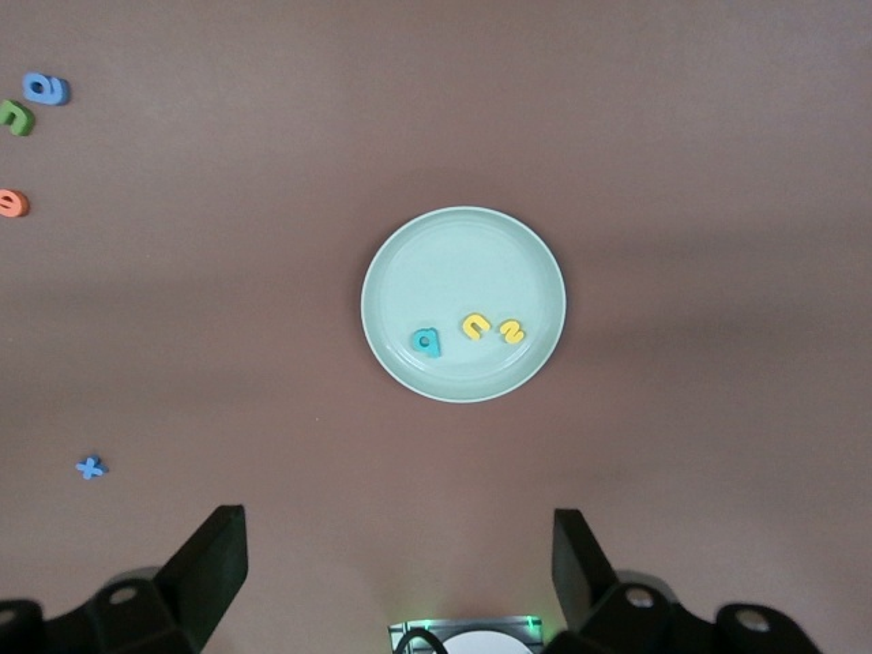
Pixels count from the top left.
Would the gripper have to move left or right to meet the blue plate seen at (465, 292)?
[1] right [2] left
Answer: 1
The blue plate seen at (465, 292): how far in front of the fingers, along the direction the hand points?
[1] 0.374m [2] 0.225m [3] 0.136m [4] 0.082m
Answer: 1
